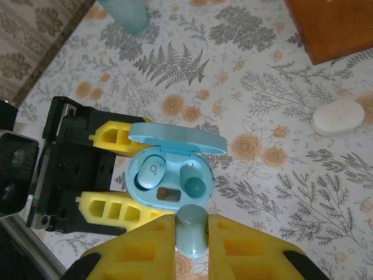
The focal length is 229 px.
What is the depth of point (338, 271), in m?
0.261
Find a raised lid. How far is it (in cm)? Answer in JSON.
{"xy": [178, 137], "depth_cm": 11.9}
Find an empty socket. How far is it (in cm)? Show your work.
Position in the image: (193, 184)
Endpoints: (187, 162), (196, 197)
Span in the image = sqrt((196 - 187)^2 + (197 - 162)^2) = 36 px
True span: about 2.4 cm
Distance = focal length * true span / span in the image = 229 * 2.4 / 36 = 15.3 cm
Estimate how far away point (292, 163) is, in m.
0.312
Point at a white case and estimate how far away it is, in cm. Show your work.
Position in the image: (338, 117)
Endpoints: (332, 101), (343, 133)
Span in the image = sqrt((343 - 332)^2 + (133 - 101)^2) = 34 px
True span: about 4.4 cm
Distance = focal length * true span / span in the image = 229 * 4.4 / 34 = 29.6 cm
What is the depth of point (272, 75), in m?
0.362
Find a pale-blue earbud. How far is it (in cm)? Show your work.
Position in the image: (192, 226)
Endpoints: (191, 204), (191, 258)
Span in the image = 258 - 204 = 54 px
True span: about 2.1 cm
Distance = focal length * true span / span in the image = 229 * 2.1 / 54 = 8.9 cm
